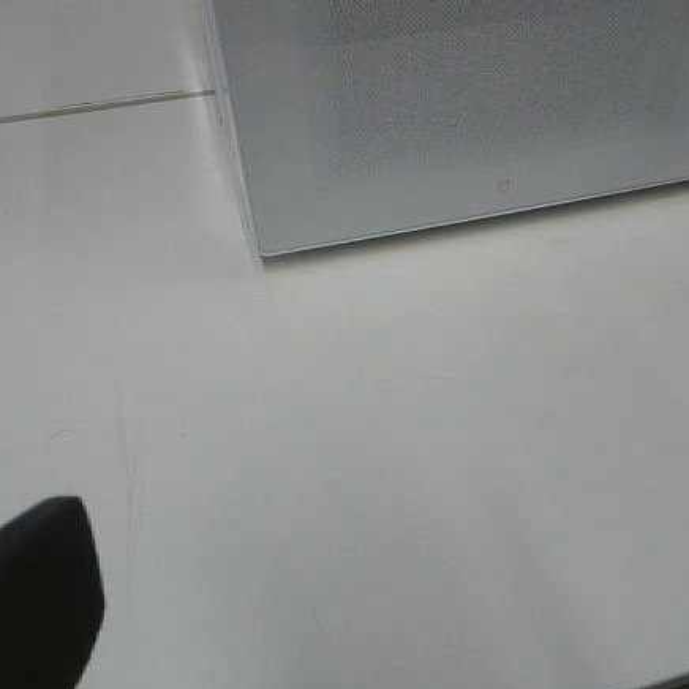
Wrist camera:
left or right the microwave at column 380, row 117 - Left
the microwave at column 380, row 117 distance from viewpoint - 45.4 cm
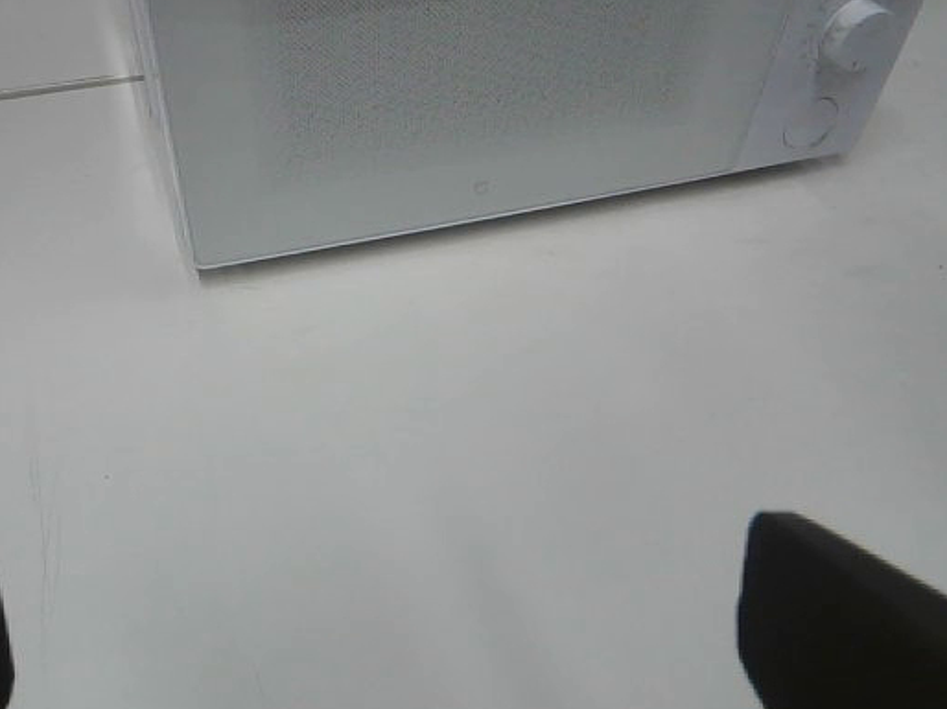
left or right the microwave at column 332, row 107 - Left
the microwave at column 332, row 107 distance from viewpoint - 45.3 cm
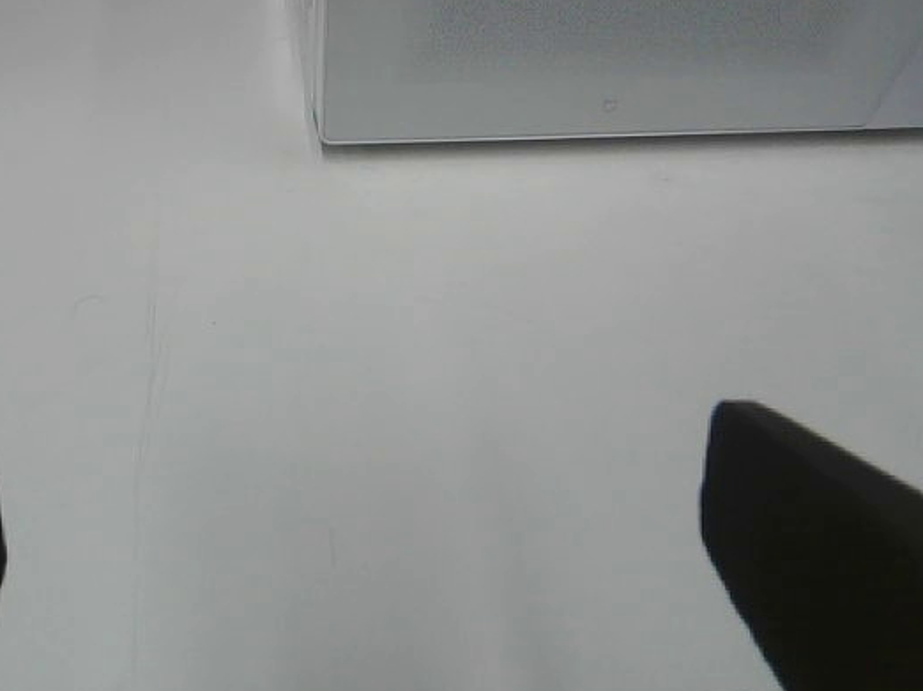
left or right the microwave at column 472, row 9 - Right
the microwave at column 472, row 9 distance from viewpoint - 45.9 cm
